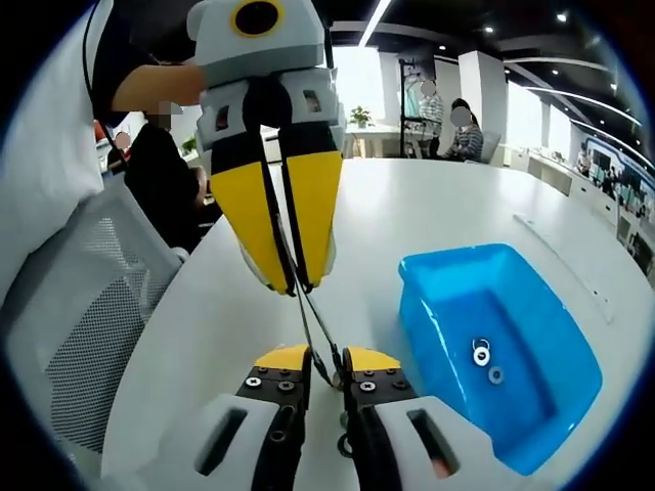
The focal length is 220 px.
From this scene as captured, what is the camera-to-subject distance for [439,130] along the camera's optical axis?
1797 mm

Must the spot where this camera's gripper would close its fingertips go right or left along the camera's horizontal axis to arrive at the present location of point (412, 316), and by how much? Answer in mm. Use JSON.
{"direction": "right", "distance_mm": 54}

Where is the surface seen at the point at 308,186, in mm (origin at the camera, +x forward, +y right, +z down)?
(70, -7, -21)

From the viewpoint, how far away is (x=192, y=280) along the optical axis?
0.736 feet

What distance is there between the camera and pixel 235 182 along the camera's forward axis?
0.068m

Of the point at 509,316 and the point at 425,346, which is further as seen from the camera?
the point at 509,316

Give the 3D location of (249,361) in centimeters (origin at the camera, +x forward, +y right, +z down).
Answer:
(14.2, -6.1, 8.6)

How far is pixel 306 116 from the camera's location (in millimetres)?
84

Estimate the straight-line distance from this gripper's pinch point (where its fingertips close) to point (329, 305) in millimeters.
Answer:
63

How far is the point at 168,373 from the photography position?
123 mm

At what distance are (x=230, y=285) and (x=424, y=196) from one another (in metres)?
0.361

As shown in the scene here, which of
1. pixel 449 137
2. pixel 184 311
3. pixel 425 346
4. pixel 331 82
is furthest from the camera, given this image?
pixel 449 137

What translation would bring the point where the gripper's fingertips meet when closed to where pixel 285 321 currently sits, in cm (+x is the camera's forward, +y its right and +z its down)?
(4.9, -4.1, -0.1)

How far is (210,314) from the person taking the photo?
0.181 metres

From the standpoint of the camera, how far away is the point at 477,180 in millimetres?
478

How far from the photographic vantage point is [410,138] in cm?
188.1

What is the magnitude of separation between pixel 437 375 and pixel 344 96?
4399mm

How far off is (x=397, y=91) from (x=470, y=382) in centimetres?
458.8

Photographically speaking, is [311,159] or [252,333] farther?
[252,333]

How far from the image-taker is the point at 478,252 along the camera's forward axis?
0.499 ft

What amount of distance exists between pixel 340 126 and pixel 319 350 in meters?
0.146

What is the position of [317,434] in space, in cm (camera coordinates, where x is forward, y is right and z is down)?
(9.6, -0.7, 11.2)

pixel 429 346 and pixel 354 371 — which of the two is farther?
pixel 429 346

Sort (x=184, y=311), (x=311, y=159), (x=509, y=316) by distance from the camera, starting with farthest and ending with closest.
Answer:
(x=184, y=311), (x=509, y=316), (x=311, y=159)

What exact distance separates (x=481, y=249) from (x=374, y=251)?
0.124m

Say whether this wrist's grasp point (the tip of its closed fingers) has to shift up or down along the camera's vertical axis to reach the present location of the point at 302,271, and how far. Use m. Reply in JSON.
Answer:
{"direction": "up", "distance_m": 0.055}

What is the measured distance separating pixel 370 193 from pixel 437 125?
2061 mm
